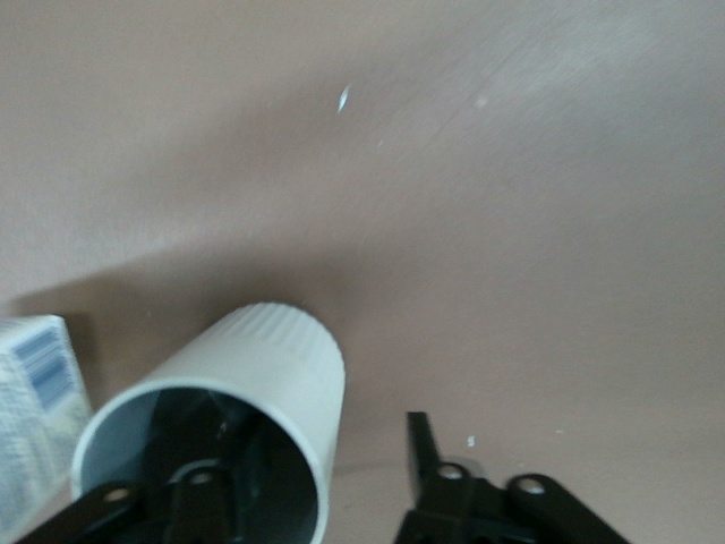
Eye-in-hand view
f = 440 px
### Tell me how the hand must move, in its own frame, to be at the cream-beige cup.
2.5 cm left / 2.8 cm up / 0.2 cm back

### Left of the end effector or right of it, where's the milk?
Left

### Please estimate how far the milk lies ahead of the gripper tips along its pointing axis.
2.9 cm

